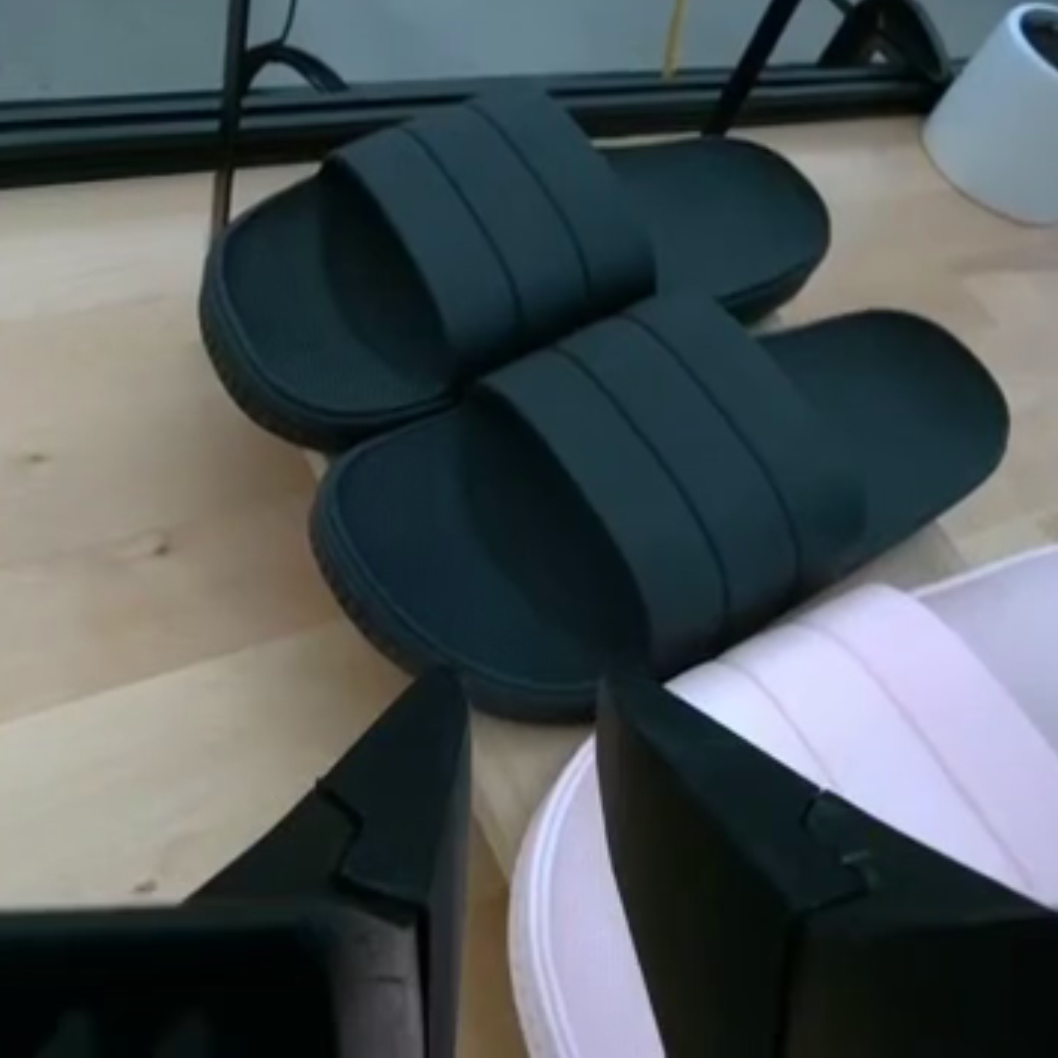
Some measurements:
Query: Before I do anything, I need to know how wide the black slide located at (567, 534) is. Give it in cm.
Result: Maybe 8.9 centimeters.
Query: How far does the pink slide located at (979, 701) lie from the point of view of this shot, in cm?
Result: That's 21.4 centimeters.
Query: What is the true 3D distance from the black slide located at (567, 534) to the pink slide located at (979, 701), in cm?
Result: Estimated: 10.1 centimeters.
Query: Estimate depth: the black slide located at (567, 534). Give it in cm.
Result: It's 24.5 centimeters away.
